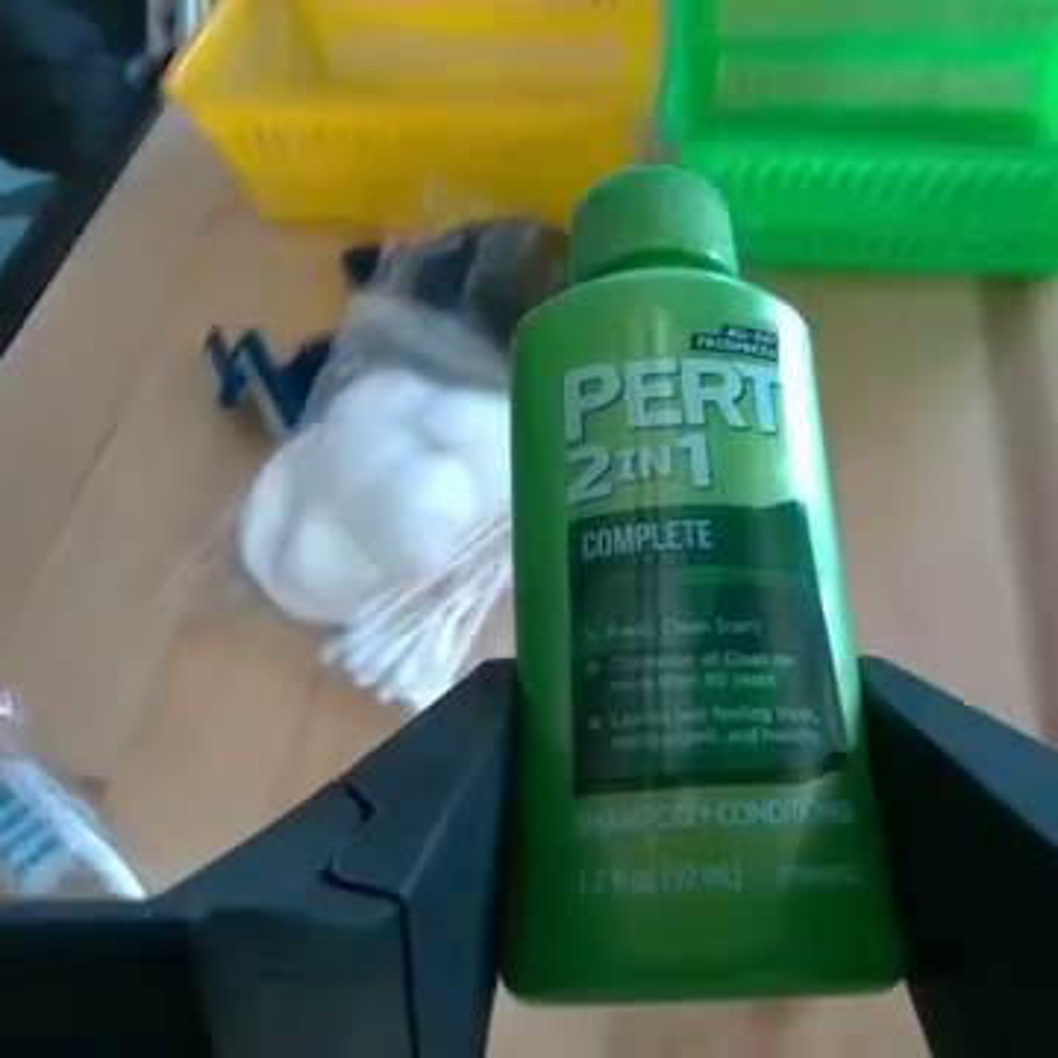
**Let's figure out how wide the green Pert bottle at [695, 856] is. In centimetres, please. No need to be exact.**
Maybe 3 centimetres.

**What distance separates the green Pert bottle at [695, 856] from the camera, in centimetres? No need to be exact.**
About 8 centimetres.

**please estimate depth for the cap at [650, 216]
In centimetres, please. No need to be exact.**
That's 12 centimetres.

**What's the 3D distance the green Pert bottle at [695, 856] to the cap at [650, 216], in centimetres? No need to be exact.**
It's about 8 centimetres.

